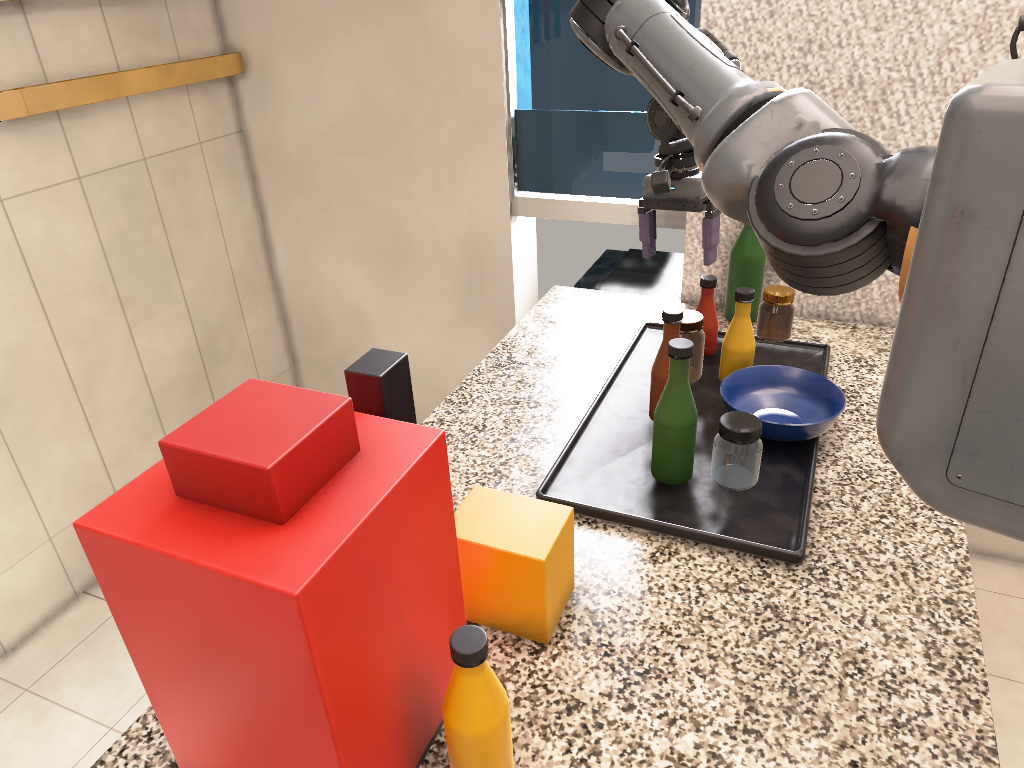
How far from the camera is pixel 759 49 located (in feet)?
4.184

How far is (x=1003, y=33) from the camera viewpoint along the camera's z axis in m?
1.135

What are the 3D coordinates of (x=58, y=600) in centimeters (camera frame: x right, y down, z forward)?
(-128.6, 61.4, 209.4)

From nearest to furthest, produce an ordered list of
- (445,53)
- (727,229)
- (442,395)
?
(727,229), (445,53), (442,395)

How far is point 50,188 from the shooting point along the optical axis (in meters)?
1.887

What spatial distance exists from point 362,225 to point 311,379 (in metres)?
0.733

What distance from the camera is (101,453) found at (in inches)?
84.59

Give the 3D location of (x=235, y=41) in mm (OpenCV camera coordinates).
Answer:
(-861, -1067, 2300)

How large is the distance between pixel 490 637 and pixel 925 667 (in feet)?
1.455

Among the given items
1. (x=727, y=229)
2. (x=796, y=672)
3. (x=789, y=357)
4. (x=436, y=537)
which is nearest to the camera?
(x=436, y=537)

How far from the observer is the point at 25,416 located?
1.921 meters

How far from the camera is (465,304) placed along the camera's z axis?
7.953 ft

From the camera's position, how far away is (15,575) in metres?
1.964

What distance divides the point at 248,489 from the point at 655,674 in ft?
1.521

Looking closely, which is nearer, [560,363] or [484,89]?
[560,363]

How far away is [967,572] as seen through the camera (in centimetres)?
85.2

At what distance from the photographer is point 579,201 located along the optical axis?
211.5 centimetres

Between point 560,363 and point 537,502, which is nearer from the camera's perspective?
point 537,502

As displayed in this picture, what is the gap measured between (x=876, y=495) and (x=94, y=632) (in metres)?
2.007

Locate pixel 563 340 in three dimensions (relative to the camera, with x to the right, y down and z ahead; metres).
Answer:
(0.099, -0.084, 1.426)

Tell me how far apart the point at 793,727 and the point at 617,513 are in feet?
1.054

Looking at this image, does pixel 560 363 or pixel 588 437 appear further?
pixel 560 363

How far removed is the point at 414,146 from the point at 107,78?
820 mm
